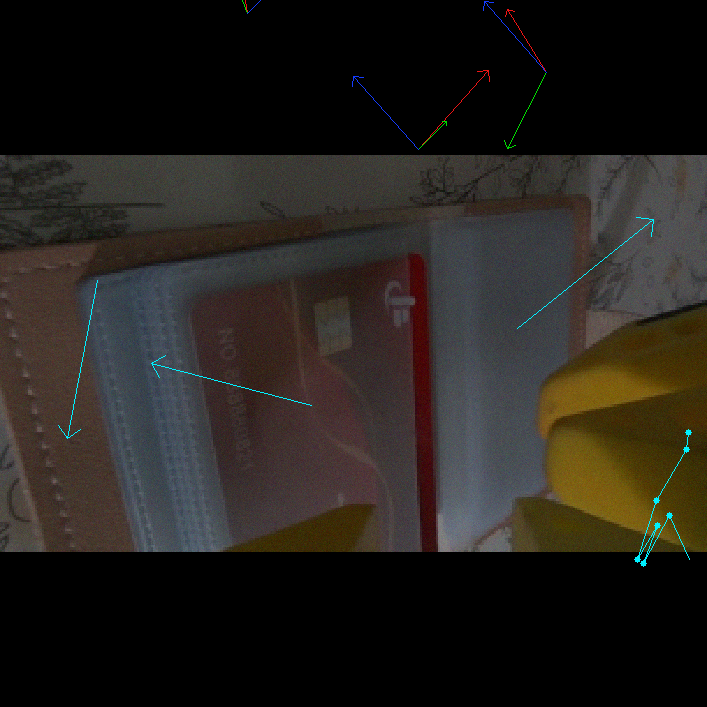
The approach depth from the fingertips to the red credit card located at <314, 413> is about 2.0cm.
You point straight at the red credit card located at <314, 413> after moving 2.6cm to the left and 1.0cm up.
